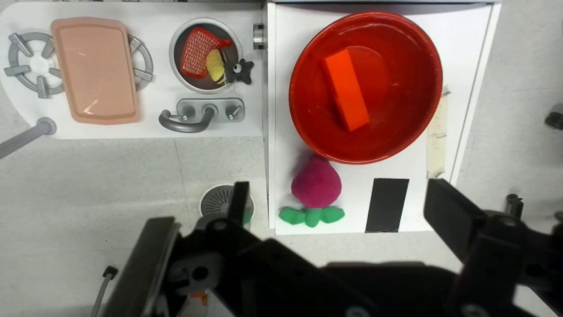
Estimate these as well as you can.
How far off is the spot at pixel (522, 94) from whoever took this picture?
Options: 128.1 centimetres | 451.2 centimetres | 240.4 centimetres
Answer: 128.1 centimetres
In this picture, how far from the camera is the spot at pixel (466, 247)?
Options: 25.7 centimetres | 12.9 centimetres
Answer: 12.9 centimetres
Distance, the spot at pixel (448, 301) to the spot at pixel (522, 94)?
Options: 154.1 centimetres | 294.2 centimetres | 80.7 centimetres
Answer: 154.1 centimetres
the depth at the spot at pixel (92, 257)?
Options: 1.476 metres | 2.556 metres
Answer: 1.476 metres
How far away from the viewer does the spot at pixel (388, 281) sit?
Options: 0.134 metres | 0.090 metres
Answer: 0.090 metres
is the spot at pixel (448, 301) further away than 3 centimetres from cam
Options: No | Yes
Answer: Yes
